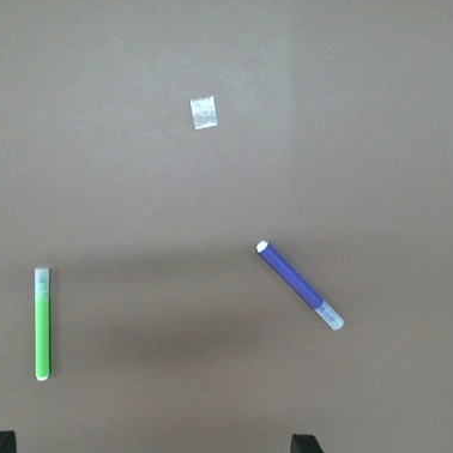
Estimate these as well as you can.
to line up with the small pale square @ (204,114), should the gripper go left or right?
right
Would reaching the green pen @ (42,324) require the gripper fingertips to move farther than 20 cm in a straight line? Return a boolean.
true
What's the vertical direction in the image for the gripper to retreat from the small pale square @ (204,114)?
down
